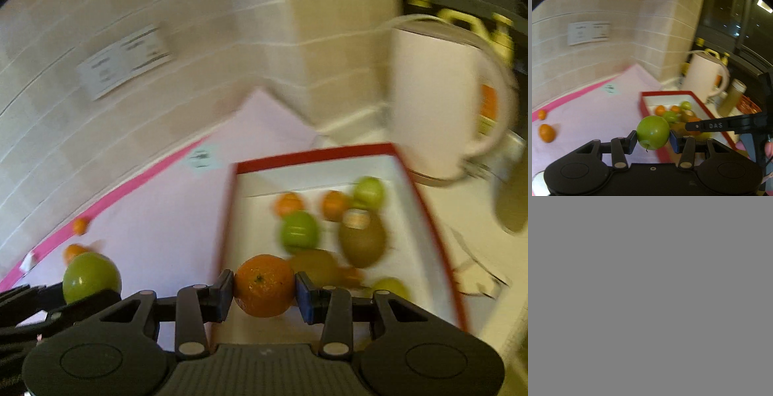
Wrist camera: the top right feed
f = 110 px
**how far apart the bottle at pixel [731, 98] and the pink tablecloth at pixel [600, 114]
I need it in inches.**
21.6 in

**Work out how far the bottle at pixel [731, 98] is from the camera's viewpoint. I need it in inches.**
17.1 in

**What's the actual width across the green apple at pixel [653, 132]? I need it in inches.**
1.7 in

